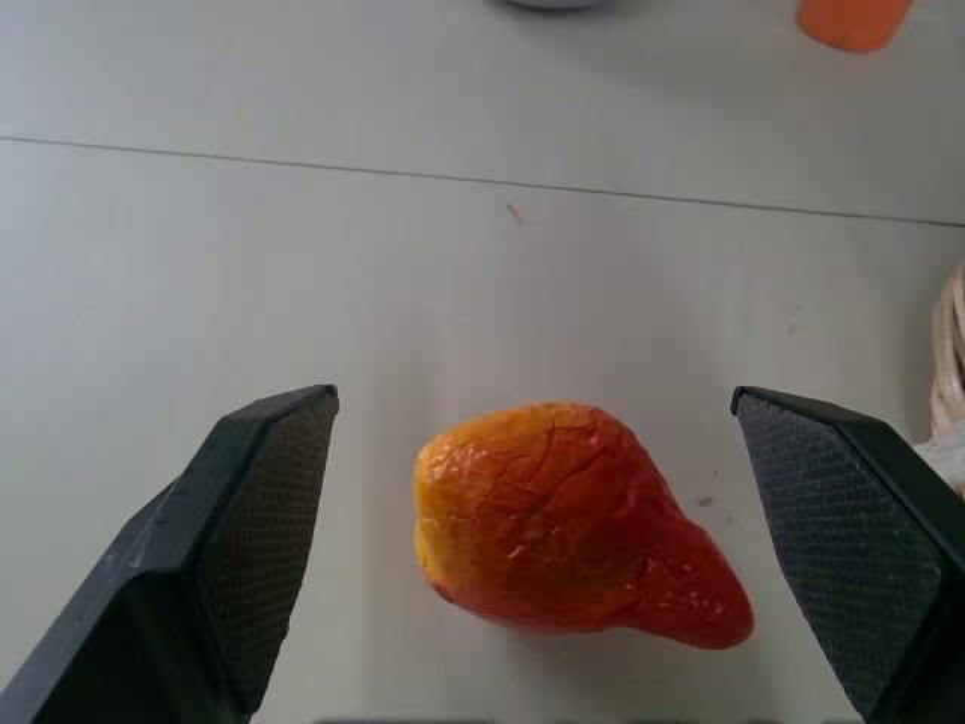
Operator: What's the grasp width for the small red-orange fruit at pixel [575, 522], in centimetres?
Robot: about 6.0 centimetres
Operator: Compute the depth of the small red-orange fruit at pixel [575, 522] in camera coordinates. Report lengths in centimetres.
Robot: about 11.4 centimetres
